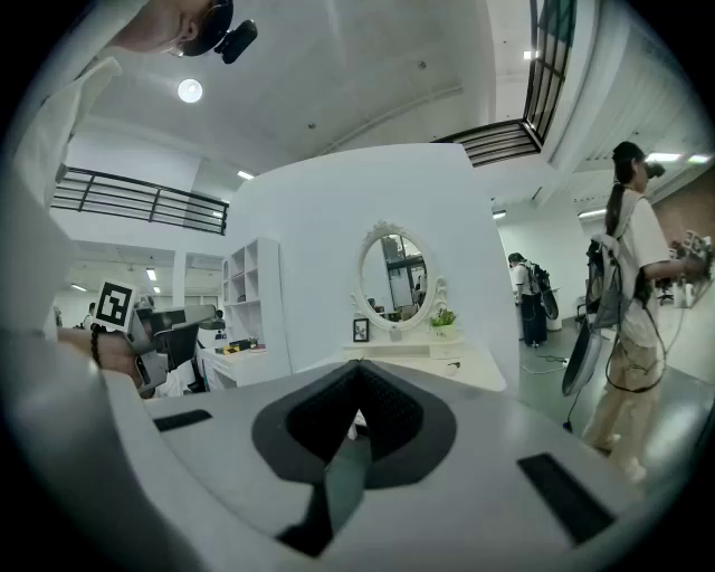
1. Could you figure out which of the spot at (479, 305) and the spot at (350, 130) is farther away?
Of the spot at (479, 305) and the spot at (350, 130), the more distant from the viewpoint is the spot at (350, 130).
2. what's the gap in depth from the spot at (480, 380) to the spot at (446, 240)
The camera's distance to the spot at (446, 240) is greater than its distance to the spot at (480, 380) by 0.43 metres.
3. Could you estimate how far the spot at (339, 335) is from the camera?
The spot at (339, 335) sits 1.28 metres from the camera.
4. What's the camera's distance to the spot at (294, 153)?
The scene depth at the spot at (294, 153) is 4.30 metres.
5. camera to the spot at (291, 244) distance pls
In camera coordinates, the spot at (291, 244) has a depth of 1.66 metres.
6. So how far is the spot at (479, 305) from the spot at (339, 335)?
Going straight from the spot at (479, 305) to the spot at (339, 335) covers 1.00 metres.
